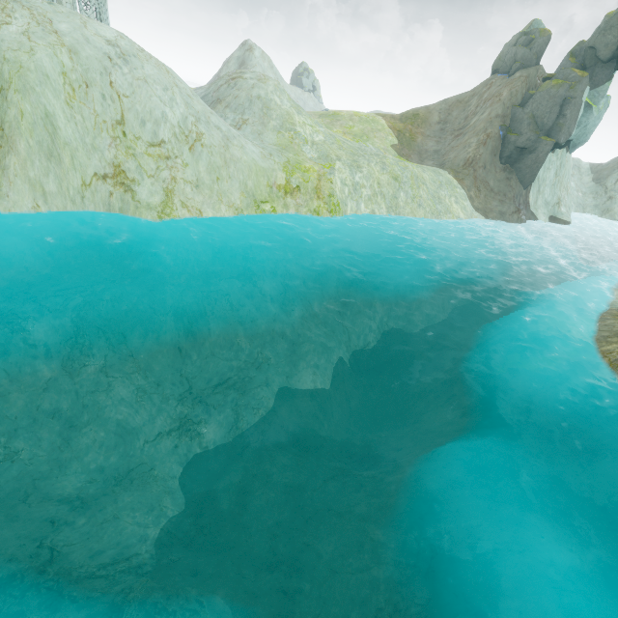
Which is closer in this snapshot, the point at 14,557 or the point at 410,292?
the point at 14,557

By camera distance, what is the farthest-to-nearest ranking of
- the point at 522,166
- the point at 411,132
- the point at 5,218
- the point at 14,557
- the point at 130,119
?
1. the point at 411,132
2. the point at 522,166
3. the point at 130,119
4. the point at 5,218
5. the point at 14,557

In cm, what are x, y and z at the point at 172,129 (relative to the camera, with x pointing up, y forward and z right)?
(1061, 1830, -809)

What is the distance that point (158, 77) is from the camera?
17953mm

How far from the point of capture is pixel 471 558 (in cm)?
862

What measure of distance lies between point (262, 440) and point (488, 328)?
16319 millimetres

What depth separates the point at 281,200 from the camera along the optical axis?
2256cm

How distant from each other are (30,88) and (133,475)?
17929mm

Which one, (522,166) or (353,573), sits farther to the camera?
(522,166)

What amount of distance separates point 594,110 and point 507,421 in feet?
133

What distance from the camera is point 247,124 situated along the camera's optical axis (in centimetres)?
2512

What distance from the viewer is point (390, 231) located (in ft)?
88.1

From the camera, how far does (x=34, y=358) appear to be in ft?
42.7

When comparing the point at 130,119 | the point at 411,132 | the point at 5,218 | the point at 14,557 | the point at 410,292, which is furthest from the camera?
the point at 411,132

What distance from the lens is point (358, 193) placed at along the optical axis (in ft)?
85.1

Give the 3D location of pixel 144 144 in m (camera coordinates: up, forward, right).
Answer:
(9.37, 17.58, -9.37)

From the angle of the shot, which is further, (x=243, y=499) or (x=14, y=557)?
(x=243, y=499)

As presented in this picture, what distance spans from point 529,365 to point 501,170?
29986 millimetres

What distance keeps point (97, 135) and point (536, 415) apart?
25216 mm

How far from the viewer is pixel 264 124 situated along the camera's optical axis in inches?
1000

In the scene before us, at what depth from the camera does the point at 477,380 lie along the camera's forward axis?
16.6 meters

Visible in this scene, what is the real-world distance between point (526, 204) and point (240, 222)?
119 feet

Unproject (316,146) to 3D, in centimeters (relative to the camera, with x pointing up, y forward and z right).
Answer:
(1388, 2636, 62)
